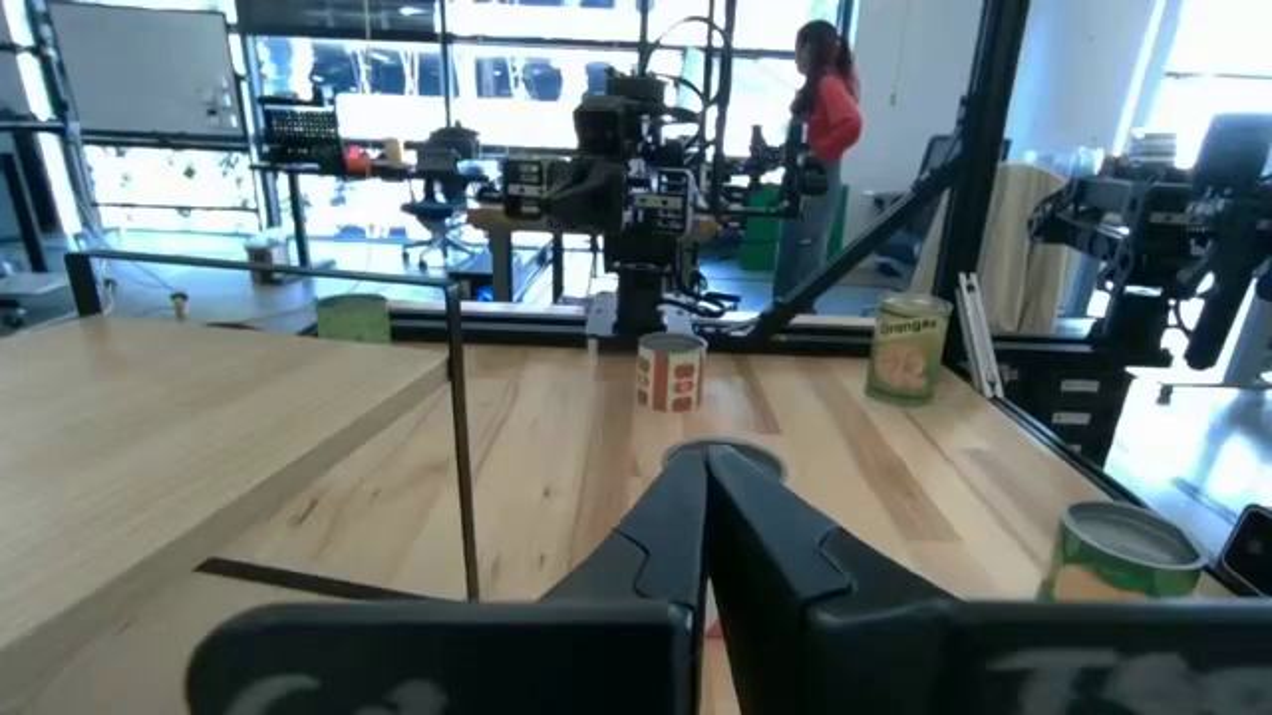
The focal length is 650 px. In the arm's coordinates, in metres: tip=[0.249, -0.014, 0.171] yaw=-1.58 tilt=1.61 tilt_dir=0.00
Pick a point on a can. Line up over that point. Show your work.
Can: pixel (1127, 557)
Spot straight below the gripper: below the picture
Offset right in the picture ≈ 0.234 m
Offset up in the picture ≈ 0.174 m
Picture right, in the arm's axes = (cos(yaw), sin(yaw)) = (cos(-1.58), sin(-1.58)) = (-0.009, -1.000)
Picture up, in the arm's axes = (-sin(yaw), cos(yaw)) = (1.000, -0.009)
Move = offset right × picture right + offset up × picture up = 0.234 × (-0.009, -1.000) + 0.174 × (1.000, -0.009) = (0.172, -0.236) m
Target = tip + move = (0.249, -0.014) + (0.172, -0.236) = (0.421, -0.250) m
Length of the move = √(0.172² + (-0.236)²) = 0.292 m
Already lined up (within 0.02 m)? 0.292 ≥ 0.02, so no
